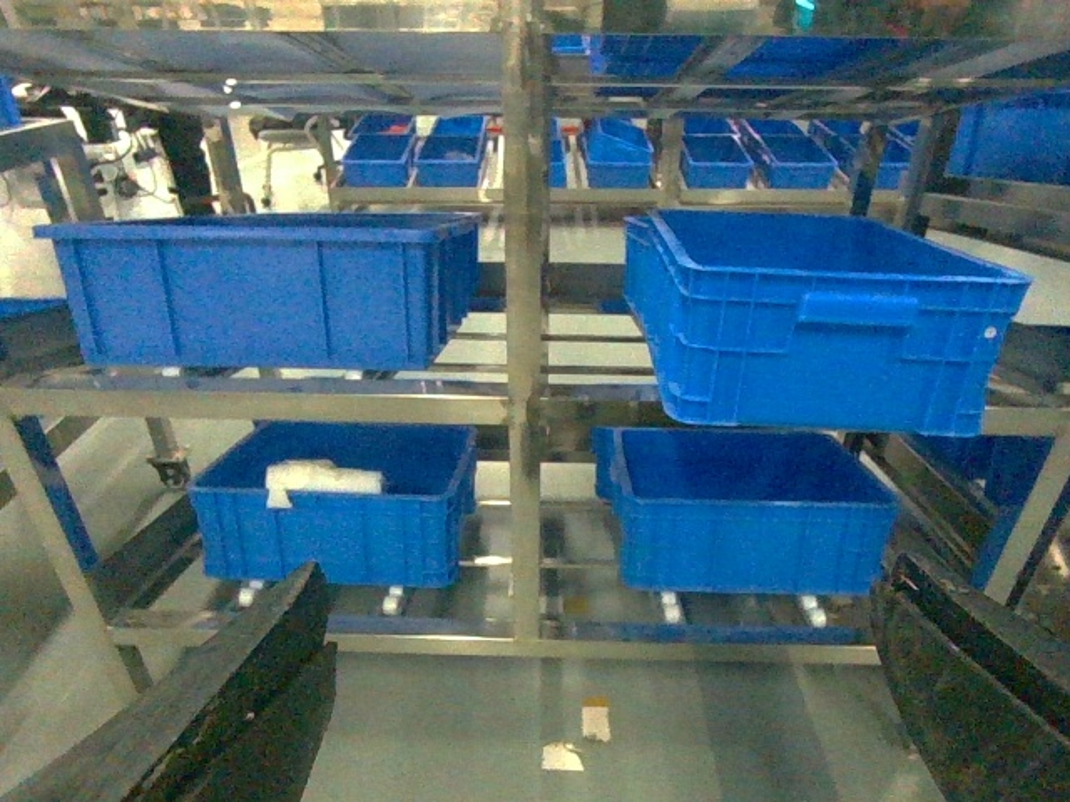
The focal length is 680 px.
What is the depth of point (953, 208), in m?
1.193
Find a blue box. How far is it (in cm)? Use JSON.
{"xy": [726, 510], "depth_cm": 103.2}
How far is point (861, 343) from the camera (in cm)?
63.8
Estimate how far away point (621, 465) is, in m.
1.160
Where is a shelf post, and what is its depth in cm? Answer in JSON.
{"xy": [525, 101], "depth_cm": 66.2}
